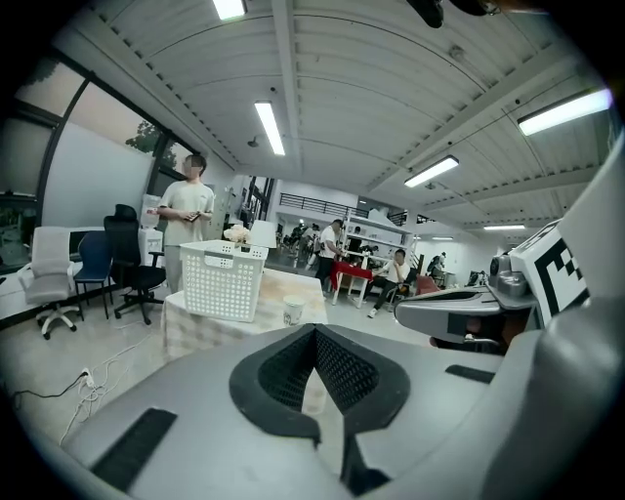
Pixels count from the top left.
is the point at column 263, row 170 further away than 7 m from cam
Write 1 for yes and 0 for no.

0

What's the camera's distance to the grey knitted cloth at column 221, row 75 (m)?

I can't find the grey knitted cloth in this picture.

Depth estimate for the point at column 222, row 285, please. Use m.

About 0.37 m.

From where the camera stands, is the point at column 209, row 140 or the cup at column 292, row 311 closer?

The cup at column 292, row 311.

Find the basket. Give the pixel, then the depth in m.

column 226, row 279, 0.37 m

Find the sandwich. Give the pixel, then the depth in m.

No sandwich in view, so I can't say.

